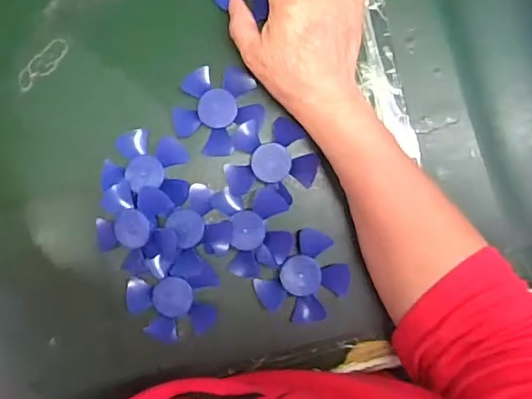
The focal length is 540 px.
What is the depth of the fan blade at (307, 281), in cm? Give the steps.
Endpoints: (330, 237), (265, 308)
Actual size ≈ 7.5 cm
Size in pixels = √((330 − 265)² + (308 − 237)²) = 96 px
Depth = focal length × actual size ÷ size in pixels = 540 × 7.5 ÷ 96 = 42.2 cm
